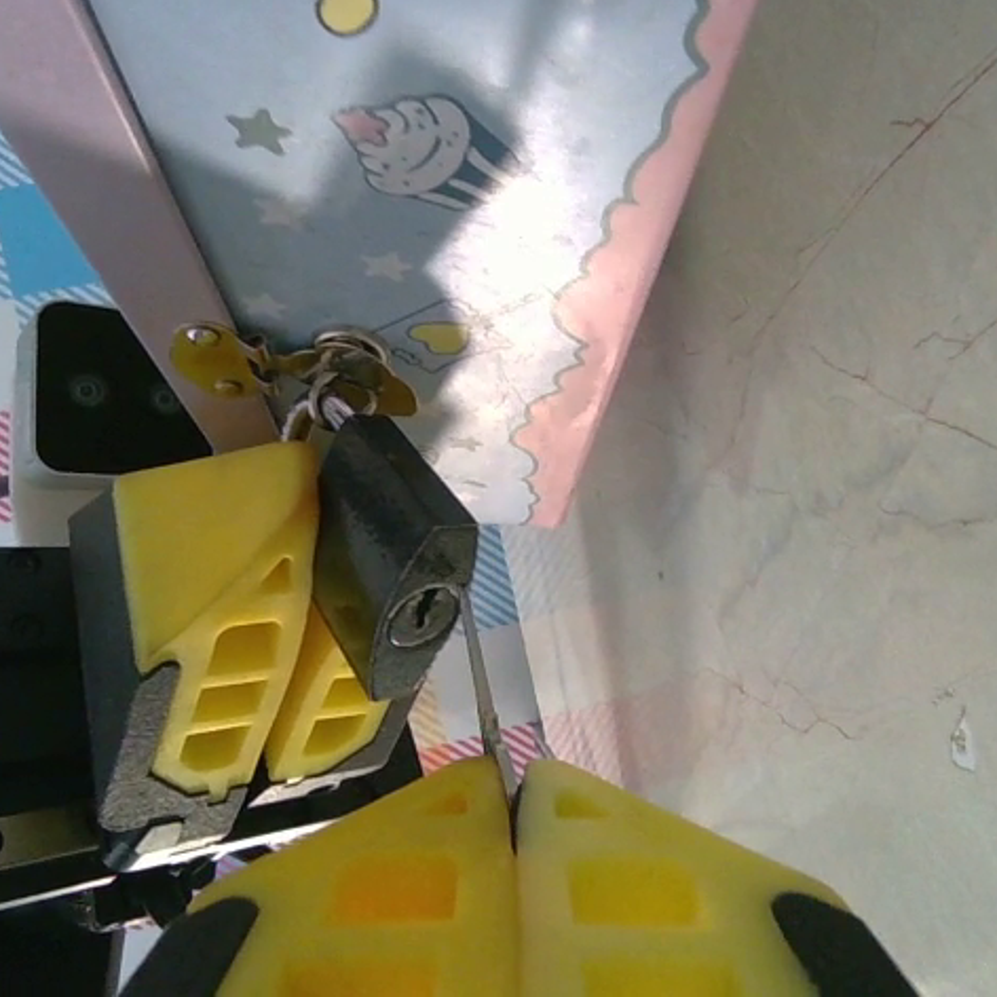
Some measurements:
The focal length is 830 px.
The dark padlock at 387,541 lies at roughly 11 centimetres from the camera.
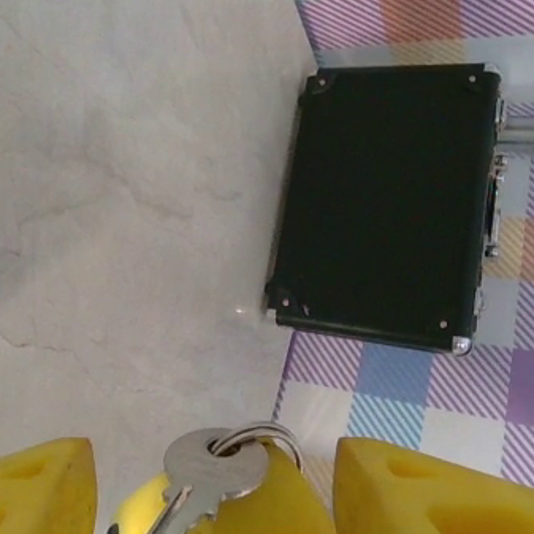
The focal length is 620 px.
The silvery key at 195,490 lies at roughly 10 centimetres from the camera.
